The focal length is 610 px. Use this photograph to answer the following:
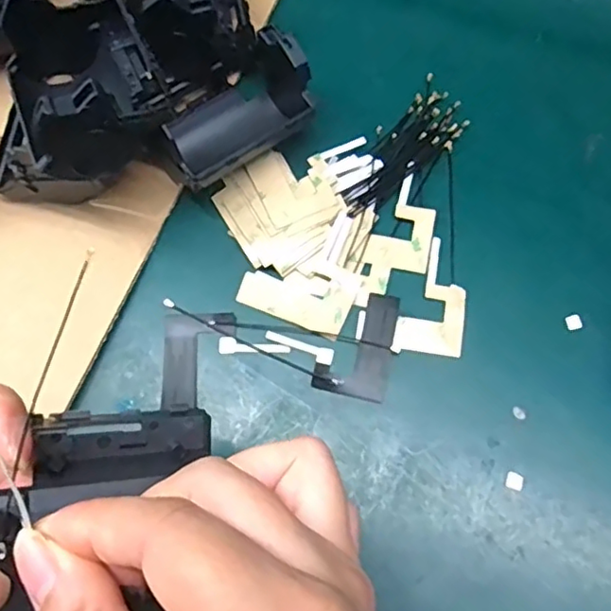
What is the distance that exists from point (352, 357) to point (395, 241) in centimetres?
5.4

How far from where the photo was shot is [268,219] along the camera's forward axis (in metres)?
0.257

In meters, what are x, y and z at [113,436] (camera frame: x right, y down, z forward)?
(-0.055, 0.038, 0.176)

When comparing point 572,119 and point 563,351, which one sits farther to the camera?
point 572,119

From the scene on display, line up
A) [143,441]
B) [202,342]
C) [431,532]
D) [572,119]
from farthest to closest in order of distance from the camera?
[572,119] > [202,342] > [431,532] > [143,441]

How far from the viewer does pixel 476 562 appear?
0.730 ft

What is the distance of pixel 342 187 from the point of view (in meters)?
0.263

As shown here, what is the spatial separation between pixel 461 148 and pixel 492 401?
0.114 m

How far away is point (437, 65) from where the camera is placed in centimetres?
28.9

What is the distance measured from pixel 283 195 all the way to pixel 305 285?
0.040m

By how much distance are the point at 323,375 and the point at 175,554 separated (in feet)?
0.409

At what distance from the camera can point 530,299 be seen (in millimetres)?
254

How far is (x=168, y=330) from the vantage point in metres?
0.251

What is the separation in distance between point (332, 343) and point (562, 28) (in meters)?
0.192

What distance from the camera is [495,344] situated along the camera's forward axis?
248 millimetres

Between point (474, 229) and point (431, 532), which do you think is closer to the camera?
point (431, 532)

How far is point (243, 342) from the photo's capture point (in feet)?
0.822

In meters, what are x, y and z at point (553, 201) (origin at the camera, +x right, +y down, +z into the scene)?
(0.110, -0.046, 0.269)

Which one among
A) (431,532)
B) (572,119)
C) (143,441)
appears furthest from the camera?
(572,119)

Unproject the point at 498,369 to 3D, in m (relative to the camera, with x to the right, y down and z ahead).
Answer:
(0.078, 0.026, 0.245)

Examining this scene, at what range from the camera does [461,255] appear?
0.852 ft

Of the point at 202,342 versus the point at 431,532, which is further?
the point at 202,342

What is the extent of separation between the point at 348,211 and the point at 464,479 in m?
0.118
